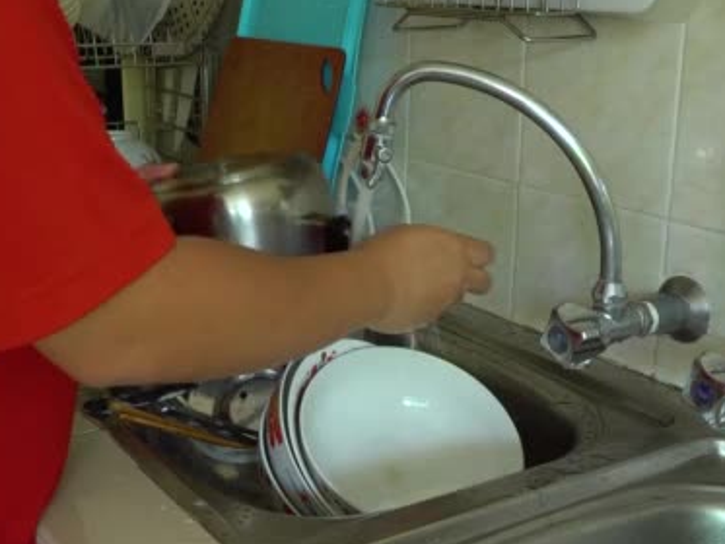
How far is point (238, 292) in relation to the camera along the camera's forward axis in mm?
590

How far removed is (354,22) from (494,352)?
17.0 inches

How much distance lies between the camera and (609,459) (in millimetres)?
868

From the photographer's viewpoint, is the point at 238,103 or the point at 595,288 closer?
the point at 595,288

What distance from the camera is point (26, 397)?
2.48 ft

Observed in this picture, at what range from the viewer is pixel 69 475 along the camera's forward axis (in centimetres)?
85

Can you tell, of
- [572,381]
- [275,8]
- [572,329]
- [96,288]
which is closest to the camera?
[96,288]

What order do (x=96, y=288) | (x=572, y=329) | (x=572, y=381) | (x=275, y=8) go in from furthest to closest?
(x=275, y=8), (x=572, y=381), (x=572, y=329), (x=96, y=288)

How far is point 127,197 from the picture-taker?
51cm

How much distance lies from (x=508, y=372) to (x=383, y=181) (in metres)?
0.34

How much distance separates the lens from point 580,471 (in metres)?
0.84

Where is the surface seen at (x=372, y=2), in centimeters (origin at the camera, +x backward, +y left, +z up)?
(-127, -1, 32)

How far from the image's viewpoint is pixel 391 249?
750 millimetres

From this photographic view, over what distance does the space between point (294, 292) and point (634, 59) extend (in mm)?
467

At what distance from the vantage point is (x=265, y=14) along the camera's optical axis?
1.44 meters

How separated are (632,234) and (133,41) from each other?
0.88 metres

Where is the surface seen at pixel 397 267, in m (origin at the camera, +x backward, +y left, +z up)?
(-0.74, -0.02, 0.00)

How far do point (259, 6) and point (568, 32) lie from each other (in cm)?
57

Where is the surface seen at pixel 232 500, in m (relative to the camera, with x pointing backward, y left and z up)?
(-0.81, 0.10, -0.17)

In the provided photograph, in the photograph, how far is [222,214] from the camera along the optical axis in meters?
1.02

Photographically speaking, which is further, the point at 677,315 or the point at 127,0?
the point at 127,0

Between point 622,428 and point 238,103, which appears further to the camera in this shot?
point 238,103

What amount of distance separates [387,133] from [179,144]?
2.60 ft
